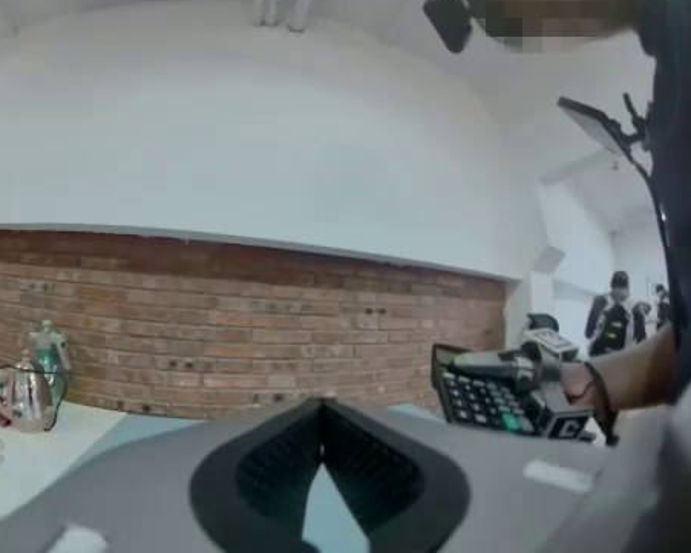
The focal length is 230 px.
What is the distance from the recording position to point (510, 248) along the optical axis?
1.358 metres

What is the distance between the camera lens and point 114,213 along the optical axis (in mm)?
525

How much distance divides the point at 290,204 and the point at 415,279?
70.2 cm

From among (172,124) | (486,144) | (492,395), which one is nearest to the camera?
(492,395)

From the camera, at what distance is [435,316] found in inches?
46.08

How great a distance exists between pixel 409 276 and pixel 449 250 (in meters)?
0.228

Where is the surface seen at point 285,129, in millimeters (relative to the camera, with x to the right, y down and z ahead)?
(-224, -592, 829)

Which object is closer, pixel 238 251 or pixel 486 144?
pixel 238 251

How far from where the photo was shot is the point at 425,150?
1.149m

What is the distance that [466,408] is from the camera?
23.6 cm

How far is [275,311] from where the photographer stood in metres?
0.837

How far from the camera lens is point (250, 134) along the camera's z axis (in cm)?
76.4

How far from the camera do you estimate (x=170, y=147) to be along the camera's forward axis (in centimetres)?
63.0

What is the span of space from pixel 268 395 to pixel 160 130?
1076 mm

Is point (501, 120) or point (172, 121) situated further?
point (501, 120)

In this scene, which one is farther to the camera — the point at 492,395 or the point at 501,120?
the point at 501,120

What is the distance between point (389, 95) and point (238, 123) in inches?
34.44

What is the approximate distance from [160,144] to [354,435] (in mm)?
998

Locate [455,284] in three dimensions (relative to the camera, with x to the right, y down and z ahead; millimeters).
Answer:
(623, 39, 1275)

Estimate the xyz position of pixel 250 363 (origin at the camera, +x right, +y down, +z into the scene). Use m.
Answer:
(-0.340, 0.318, 0.765)

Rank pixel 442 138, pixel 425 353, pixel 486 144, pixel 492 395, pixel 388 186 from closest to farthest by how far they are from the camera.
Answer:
pixel 492 395
pixel 388 186
pixel 425 353
pixel 442 138
pixel 486 144

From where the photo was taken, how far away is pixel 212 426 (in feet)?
0.224

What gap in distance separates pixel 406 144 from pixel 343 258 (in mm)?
677
